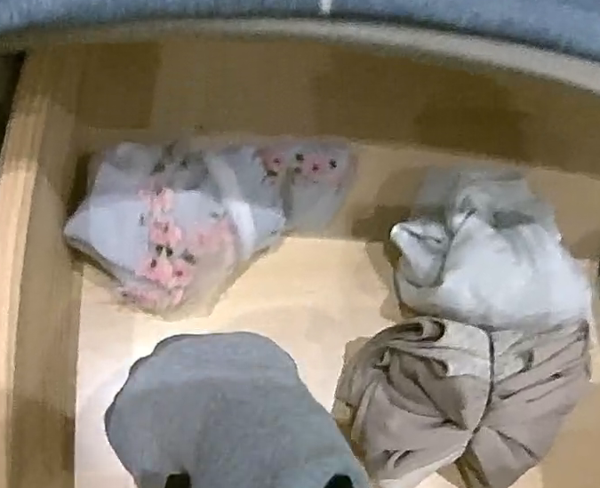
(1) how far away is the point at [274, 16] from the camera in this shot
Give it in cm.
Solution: 13.5 cm
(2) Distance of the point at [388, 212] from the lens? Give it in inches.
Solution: 11.2 in
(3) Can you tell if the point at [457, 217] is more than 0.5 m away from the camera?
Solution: nope
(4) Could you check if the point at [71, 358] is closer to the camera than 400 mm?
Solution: yep
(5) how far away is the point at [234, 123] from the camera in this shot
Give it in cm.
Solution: 28.7 cm
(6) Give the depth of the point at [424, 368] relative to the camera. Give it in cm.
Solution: 21.0 cm
